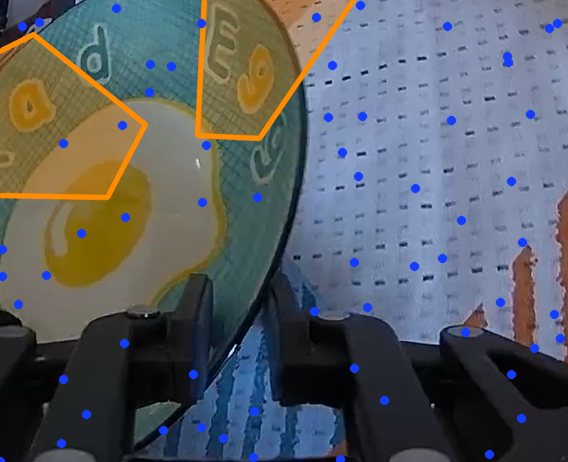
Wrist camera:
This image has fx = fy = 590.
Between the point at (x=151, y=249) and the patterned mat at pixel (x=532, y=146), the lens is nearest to the patterned mat at pixel (x=532, y=146).
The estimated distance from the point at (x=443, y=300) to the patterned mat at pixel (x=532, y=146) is five centimetres.
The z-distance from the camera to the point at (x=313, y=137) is nineteen centimetres.
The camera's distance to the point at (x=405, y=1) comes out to nineteen centimetres.
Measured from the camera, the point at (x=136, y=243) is twenty-one centimetres away.
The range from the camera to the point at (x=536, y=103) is fifteen centimetres.
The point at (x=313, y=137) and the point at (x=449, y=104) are five centimetres apart.
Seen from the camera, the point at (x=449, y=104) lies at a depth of seventeen centimetres.
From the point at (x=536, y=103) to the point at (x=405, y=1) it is six centimetres.
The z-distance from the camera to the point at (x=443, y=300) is fifteen centimetres.
